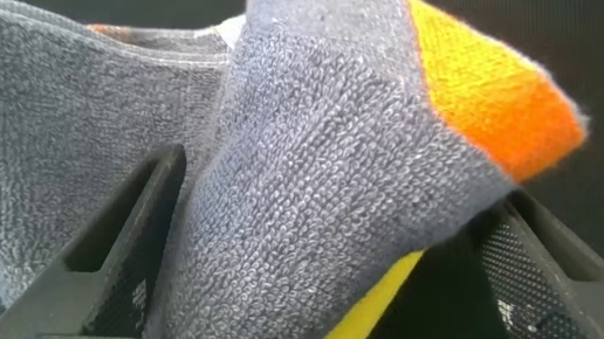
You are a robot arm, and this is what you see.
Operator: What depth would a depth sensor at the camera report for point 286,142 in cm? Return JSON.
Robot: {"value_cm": 8.7}
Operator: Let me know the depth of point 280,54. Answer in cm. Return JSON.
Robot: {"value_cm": 9.3}
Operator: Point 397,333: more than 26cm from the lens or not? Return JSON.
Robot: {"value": false}
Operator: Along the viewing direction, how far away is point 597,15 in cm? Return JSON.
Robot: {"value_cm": 20.2}
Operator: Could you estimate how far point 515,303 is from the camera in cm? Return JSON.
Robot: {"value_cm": 9.1}
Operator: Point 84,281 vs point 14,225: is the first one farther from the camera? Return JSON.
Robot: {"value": false}
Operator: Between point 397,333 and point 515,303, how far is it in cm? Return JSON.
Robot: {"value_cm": 8.3}
